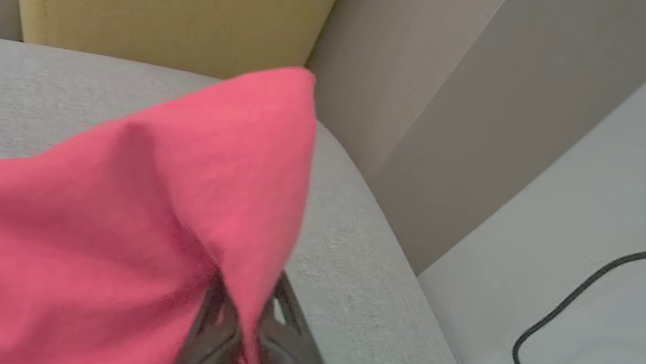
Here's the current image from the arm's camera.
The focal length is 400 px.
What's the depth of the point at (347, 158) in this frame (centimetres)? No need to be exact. Approximately 38 centimetres
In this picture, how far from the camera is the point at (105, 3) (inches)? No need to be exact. Approximately 14 inches
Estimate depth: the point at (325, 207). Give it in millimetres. Approximately 300 millimetres
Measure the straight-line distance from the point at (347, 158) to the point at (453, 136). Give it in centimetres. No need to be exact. Approximately 10 centimetres
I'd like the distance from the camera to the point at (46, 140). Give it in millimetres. Approximately 212 millimetres
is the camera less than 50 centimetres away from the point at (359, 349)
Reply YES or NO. YES
